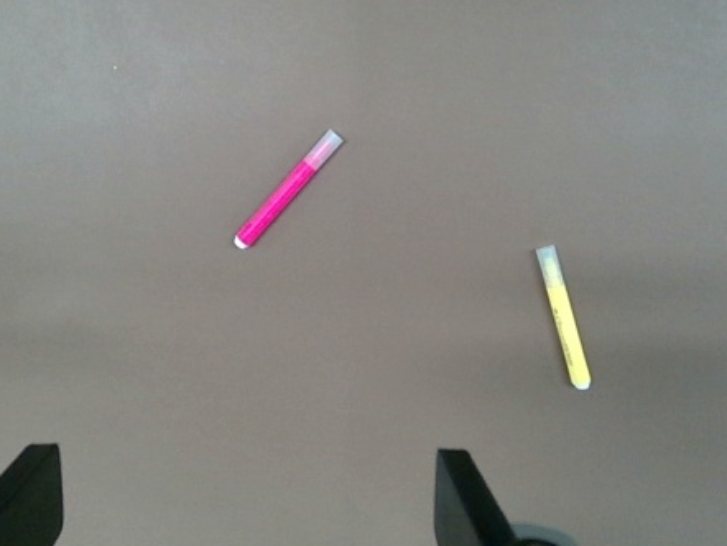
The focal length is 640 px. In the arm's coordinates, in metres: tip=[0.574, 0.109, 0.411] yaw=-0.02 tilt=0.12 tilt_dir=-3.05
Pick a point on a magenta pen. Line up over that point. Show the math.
Magenta pen: at (257, 224)
Going straight down, the gripper lands at: (337, 237)
Error right in the image ~ -0.071 m
Error up in the image ~ 0.013 m
Image right, in the arm's axes = (cos(yaw), sin(yaw)) = (cos(-0.02), sin(-0.02)) = (1.000, -0.020)
Image up, in the arm's axes = (-sin(yaw), cos(yaw)) = (0.020, 1.000)
Move = error right * image right + error up * image up = -0.071 * (1.000, -0.020) + 0.013 * (0.020, 1.000) = (-0.071, 0.014) m
New position = tip + move = (0.574, 0.109) + (-0.071, 0.014) = (0.503, 0.123) m
Distance to move = sqrt((-0.071)**2 + 0.014**2) = 0.072 m
Lined up before moving (within 0.02 m)? 0.072 >= 0.02, so no
